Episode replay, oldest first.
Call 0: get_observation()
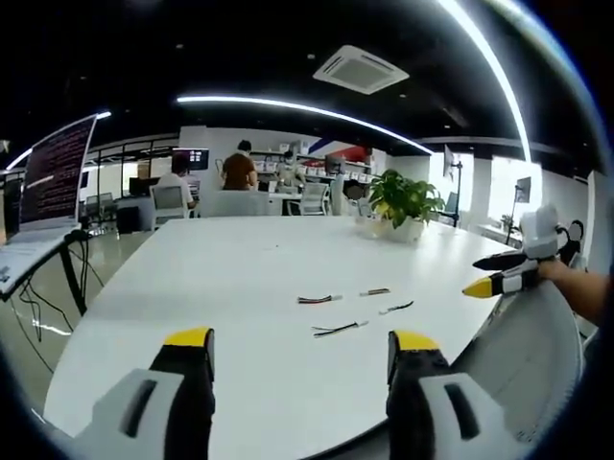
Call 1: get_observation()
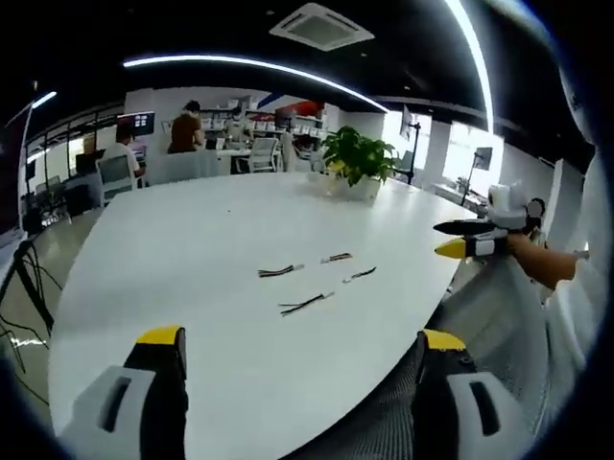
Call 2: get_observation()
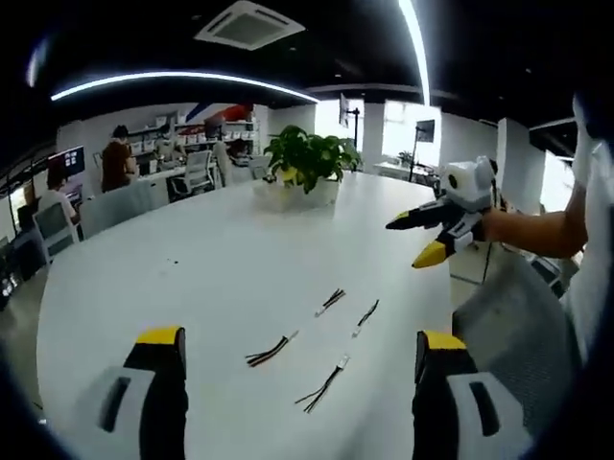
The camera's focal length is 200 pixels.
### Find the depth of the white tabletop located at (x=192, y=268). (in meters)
0.41 metres

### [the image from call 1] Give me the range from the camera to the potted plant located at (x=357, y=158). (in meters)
0.79 metres

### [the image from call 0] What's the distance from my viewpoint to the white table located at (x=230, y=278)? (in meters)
0.44 metres

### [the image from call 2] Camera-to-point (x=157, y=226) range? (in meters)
0.63 metres

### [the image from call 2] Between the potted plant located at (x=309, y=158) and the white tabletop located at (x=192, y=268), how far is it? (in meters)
0.54 metres

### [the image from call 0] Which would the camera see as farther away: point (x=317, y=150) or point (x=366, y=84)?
Point (x=317, y=150)

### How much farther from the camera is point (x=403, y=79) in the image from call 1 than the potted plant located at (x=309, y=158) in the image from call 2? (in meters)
2.48 metres

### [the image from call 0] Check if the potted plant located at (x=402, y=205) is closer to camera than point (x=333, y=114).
Yep

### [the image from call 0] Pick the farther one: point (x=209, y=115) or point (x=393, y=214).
Point (x=209, y=115)

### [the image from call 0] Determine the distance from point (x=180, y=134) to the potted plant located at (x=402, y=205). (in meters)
6.20 metres

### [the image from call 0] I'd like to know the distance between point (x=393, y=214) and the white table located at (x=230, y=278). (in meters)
0.69 metres

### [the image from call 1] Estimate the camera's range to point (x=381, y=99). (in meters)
4.69 metres

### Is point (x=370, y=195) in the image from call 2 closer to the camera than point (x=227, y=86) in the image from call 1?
Yep

